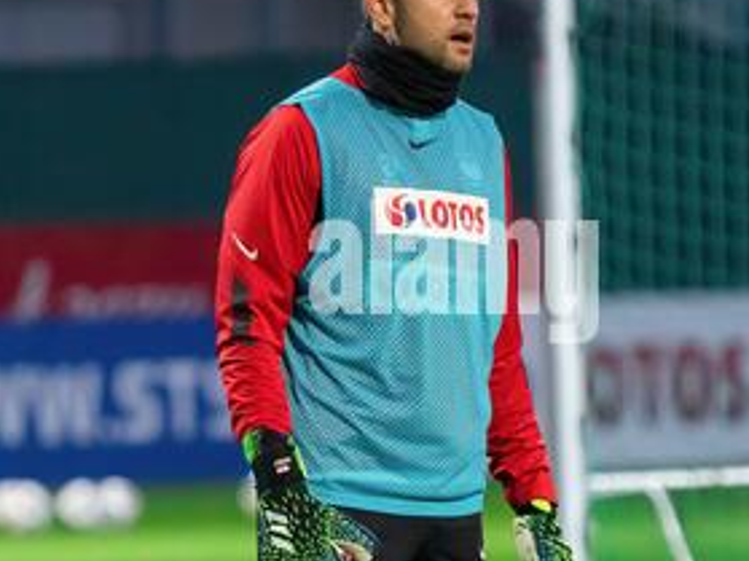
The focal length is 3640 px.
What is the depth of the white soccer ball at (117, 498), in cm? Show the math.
Endpoints: (120, 477), (120, 526)
Actual size ≈ 25.7 cm
Size in the image = 526 - 477 = 49 px
Distance = focal length × actual size / size in the image = 3640 × 25.7 / 49 = 1909.1 cm
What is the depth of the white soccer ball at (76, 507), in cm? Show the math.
Endpoints: (79, 478), (79, 530)
Actual size ≈ 26.5 cm
Size in the image = 530 - 478 = 52 px
Distance = focal length × actual size / size in the image = 3640 × 26.5 / 52 = 1855.0 cm
